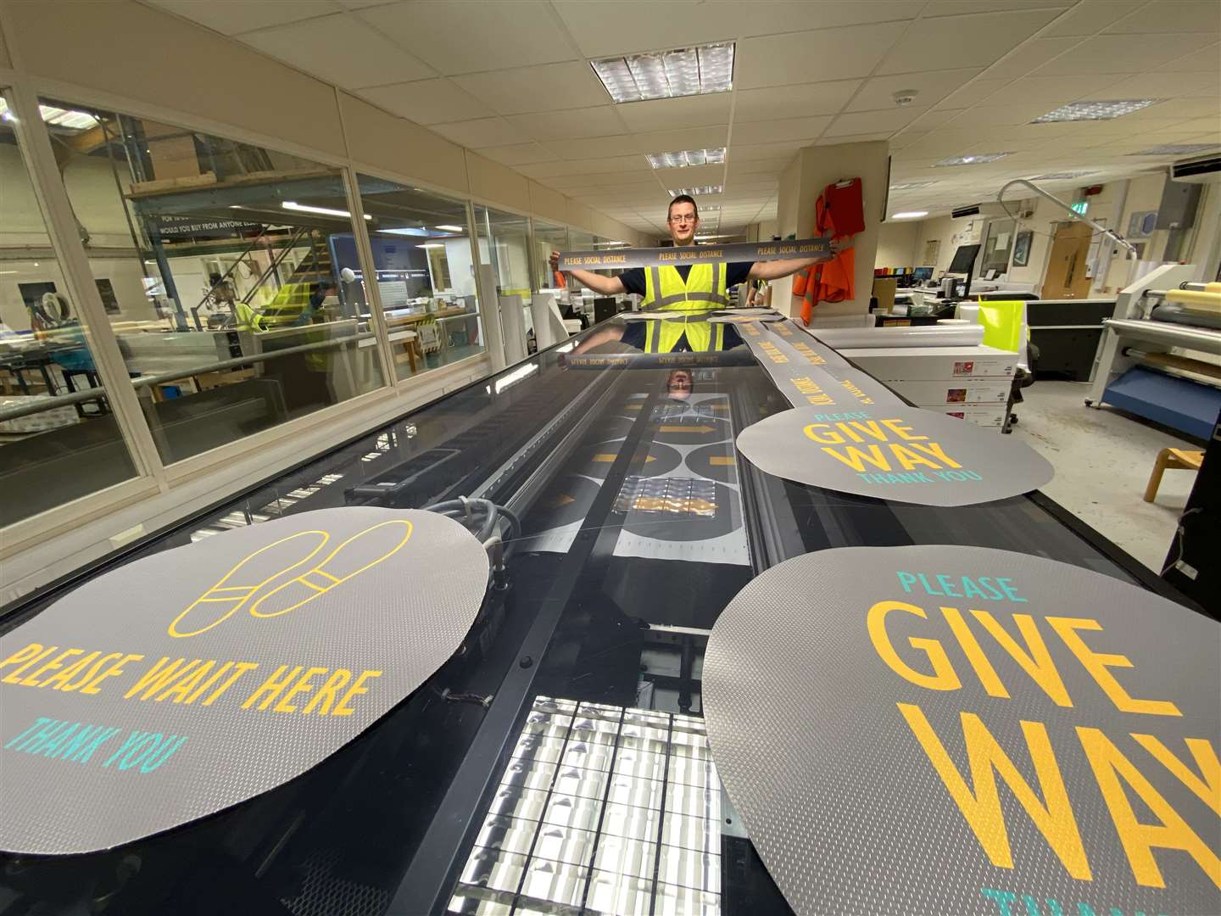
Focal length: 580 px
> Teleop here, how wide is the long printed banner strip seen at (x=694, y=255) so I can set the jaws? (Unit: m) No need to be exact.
0.09
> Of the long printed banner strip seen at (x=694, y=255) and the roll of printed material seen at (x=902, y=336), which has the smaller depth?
long printed banner strip
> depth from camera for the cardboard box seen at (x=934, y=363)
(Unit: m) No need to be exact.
3.18
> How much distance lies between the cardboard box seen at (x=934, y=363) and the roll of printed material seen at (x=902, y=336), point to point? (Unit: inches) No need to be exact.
20
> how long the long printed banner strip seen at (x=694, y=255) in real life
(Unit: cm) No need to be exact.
134
